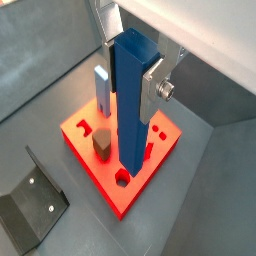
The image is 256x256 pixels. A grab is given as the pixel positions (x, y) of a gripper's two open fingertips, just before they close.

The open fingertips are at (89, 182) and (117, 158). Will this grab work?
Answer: No

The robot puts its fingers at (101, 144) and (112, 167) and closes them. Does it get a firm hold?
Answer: No

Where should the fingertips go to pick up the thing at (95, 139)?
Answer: [[88, 147], [115, 144]]

